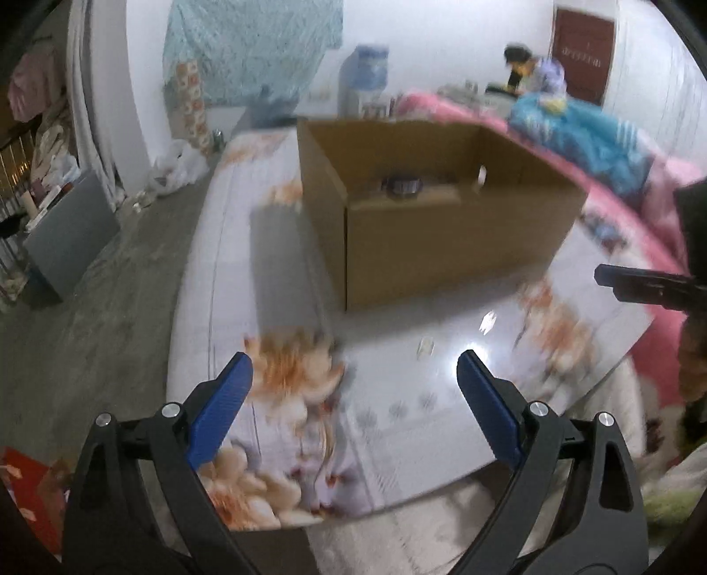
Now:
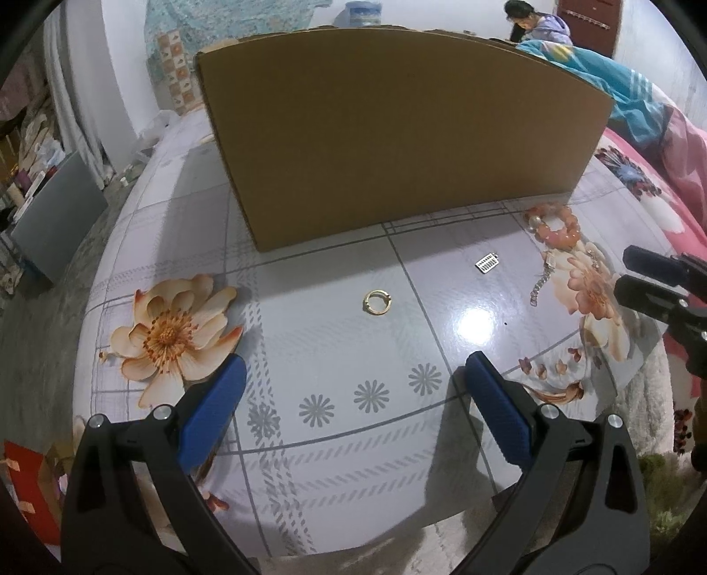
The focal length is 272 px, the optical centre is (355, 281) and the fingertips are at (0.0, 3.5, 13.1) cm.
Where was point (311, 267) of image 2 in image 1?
[381, 323]
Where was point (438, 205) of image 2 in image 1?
[459, 281]
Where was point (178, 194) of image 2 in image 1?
[256, 255]
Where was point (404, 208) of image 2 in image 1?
[439, 284]
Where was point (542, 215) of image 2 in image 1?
[527, 283]
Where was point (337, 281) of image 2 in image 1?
[399, 332]
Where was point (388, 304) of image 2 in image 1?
[433, 347]
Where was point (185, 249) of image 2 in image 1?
[281, 305]
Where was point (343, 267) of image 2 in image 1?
[401, 323]
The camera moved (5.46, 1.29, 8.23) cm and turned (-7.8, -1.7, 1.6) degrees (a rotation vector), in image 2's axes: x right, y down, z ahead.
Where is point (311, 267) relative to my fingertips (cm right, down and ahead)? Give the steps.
Same point in image 1: (381, 323)
Lens distortion: small
With the camera's turn undone = (381, 323) rotated by (7.8, 1.7, -1.6) degrees = (389, 285)
Disparity in x = 389 - 311 = 78 px
Pixels from centre = 389 - 355 = 34 px
Depth = (focal length · move right - pixels from centre · move ahead) / disparity = (272 · 5.46 - 34 · 8.23) / 78 = (1485.12 - 279.82) / 78 = 1205.3 / 78 = 15.5 cm
Right of the camera = (x - centre x) · depth / focal length = (311 - 355) · 15.5 / 272 = -2.5 cm
Down from the camera = (y - centre y) · depth / focal length = (267 - 281) · 15.5 / 272 = -0.8 cm
Offset = (right, down, depth) - fingertips = (-2.5, -0.8, 15.5) - (0.0, 3.5, 13.1) = (-2.5, -4.3, 2.4) cm
Between the fingers? no
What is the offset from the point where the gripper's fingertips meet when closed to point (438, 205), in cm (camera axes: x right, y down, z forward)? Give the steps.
Same point in image 1: (459, 281)
Lens distortion: too large to triangulate
Estimated depth ≈ 16.6 cm
Right of the camera ≈ 5.3 cm
Down from the camera ≈ -4.9 cm
Offset = (right, down, depth) - fingertips = (5.3, -4.9, 16.6) - (0.0, 3.5, 13.1) = (5.3, -8.4, 3.5) cm
Between the fingers? no
